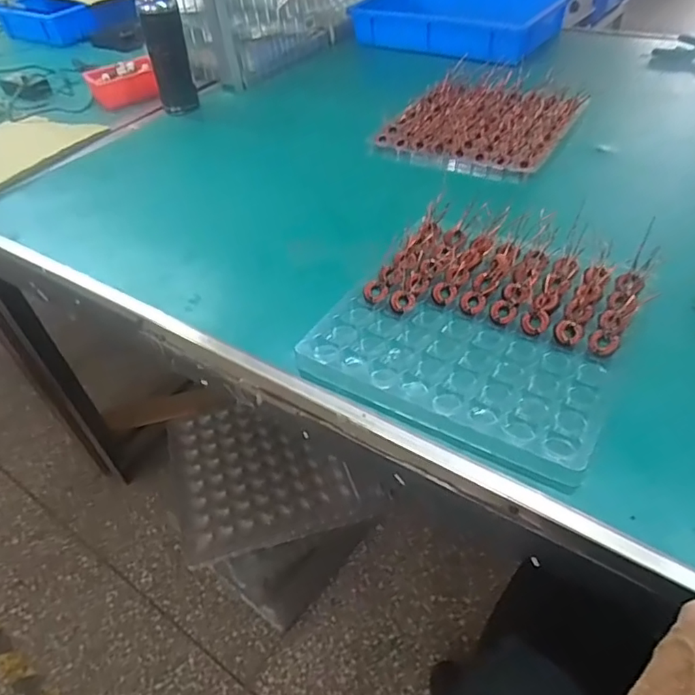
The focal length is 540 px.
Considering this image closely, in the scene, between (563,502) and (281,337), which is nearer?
(563,502)

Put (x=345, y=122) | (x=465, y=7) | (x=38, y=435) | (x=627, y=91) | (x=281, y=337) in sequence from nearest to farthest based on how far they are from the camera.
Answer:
(x=281, y=337) → (x=345, y=122) → (x=627, y=91) → (x=465, y=7) → (x=38, y=435)

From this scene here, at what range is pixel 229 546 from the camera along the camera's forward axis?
34.24 inches

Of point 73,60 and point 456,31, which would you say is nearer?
point 456,31

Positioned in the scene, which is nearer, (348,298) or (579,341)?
(579,341)

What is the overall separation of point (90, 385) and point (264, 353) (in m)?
0.935

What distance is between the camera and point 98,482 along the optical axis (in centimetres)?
130.0

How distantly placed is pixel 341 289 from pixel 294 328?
8.1cm

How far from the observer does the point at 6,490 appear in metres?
1.322

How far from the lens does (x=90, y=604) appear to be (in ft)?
3.624

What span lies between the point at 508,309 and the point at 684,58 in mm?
812

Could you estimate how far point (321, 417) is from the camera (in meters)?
0.516

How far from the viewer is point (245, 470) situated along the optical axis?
3.109 ft

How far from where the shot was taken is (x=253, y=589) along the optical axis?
3.052 feet

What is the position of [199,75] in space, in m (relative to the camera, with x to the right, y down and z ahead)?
(-0.319, -0.587, 1.168)

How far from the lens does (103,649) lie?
3.423ft

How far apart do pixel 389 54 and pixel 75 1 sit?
916mm

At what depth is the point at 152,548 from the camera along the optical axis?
1175mm

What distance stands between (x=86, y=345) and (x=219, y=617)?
0.678 m

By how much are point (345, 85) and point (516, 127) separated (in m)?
0.392

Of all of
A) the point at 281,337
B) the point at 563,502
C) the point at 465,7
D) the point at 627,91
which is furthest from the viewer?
the point at 465,7

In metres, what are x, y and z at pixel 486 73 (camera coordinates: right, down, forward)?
(0.248, -0.488, 0.967)

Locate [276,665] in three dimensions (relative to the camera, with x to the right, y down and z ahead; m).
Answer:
(-0.132, 0.591, 1.007)
